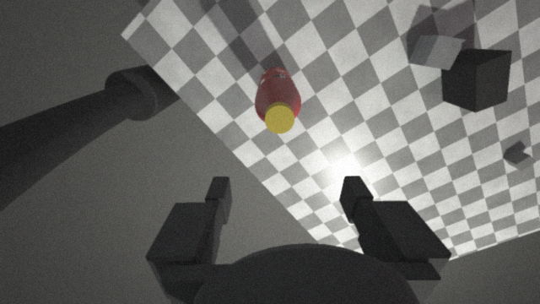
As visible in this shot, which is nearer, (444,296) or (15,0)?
(15,0)

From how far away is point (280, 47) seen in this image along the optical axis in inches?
13.06

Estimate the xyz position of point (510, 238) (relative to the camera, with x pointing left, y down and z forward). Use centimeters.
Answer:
(-67.8, 24.3, 56.4)

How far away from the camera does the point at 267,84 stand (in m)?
0.235

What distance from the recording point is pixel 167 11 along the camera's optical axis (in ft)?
1.010

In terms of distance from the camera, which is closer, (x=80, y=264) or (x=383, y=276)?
(x=383, y=276)

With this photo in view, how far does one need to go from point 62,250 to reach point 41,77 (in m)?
1.402

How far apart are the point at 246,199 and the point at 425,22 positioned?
118.3 cm

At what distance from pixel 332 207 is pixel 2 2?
1.452 meters

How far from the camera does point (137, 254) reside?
159.2 centimetres

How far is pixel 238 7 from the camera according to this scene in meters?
0.305

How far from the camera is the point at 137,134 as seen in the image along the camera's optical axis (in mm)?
1078

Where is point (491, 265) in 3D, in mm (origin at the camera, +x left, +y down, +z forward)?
(-1821, 933, 1649)

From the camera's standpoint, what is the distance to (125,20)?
0.825 meters

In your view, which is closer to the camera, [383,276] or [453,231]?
[383,276]

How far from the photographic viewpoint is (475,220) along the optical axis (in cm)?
53.0

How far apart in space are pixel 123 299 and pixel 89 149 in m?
1.703
